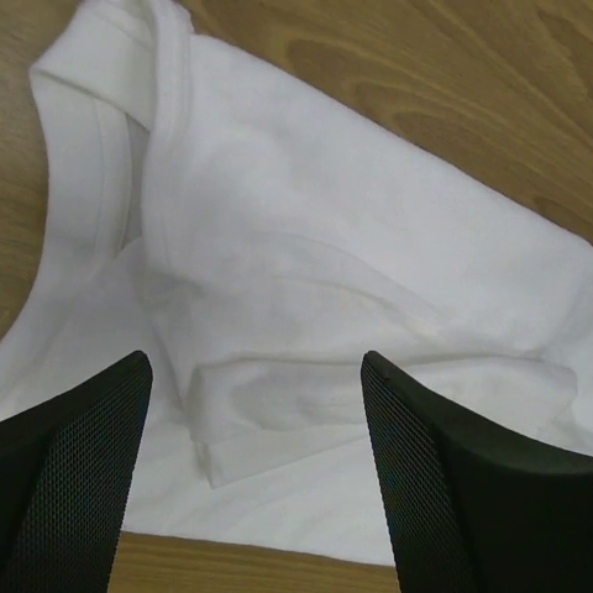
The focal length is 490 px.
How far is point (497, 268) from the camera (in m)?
0.236
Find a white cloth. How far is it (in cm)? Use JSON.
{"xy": [243, 234], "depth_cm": 19.1}
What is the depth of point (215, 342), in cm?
19.6
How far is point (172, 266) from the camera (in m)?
0.181
